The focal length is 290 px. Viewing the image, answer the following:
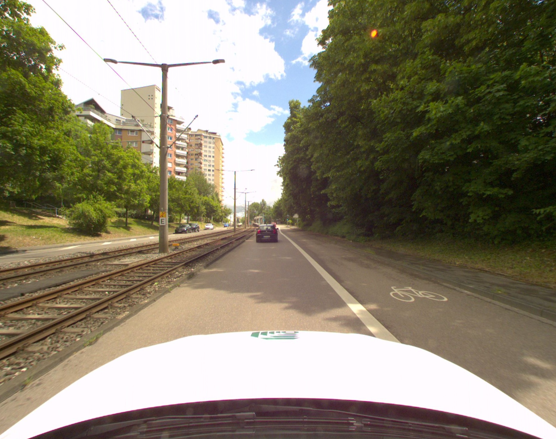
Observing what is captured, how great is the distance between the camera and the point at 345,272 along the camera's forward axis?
8862 mm

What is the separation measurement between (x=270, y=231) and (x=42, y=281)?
1564 centimetres

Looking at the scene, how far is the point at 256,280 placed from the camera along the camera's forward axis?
303 inches

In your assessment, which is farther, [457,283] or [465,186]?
[465,186]

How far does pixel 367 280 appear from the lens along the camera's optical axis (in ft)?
25.0

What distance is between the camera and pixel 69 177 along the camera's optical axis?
16.8 meters

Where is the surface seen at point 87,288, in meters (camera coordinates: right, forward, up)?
(-4.64, 7.05, -1.67)

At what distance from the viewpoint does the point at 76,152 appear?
16.3 meters

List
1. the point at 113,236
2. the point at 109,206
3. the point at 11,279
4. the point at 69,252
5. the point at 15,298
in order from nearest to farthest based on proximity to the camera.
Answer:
the point at 15,298
the point at 11,279
the point at 69,252
the point at 109,206
the point at 113,236

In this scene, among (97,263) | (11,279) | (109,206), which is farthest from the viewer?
(109,206)

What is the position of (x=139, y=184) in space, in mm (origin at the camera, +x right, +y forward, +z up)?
(-17022, 35781, 4314)

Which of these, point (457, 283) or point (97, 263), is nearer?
point (457, 283)

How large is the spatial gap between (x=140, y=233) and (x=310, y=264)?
32913 millimetres

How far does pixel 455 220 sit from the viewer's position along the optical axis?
14513 millimetres

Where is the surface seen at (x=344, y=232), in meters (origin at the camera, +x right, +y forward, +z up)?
(5.23, 23.37, -1.02)

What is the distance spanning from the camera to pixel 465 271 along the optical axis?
8.26 metres

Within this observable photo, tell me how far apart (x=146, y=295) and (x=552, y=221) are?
11.4 metres

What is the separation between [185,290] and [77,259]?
877 centimetres

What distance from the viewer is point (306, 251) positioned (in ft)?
50.7

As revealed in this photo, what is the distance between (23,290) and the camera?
6.41m

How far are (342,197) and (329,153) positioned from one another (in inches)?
111

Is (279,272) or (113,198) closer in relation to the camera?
(279,272)

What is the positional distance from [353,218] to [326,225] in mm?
13275
